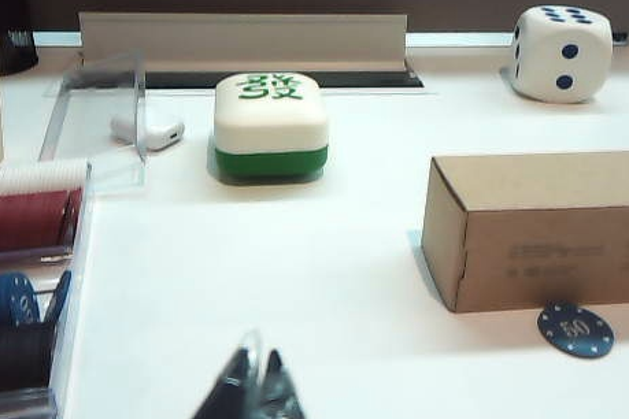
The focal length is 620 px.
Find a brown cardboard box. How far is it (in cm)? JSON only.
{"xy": [528, 230], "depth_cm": 33.0}
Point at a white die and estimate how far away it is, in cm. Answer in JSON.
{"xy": [561, 45], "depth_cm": 60.4}
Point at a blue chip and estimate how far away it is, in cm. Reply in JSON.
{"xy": [570, 326], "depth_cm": 33.9}
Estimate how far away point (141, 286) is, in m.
0.36
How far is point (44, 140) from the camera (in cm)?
50.6
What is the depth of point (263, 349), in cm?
32.0
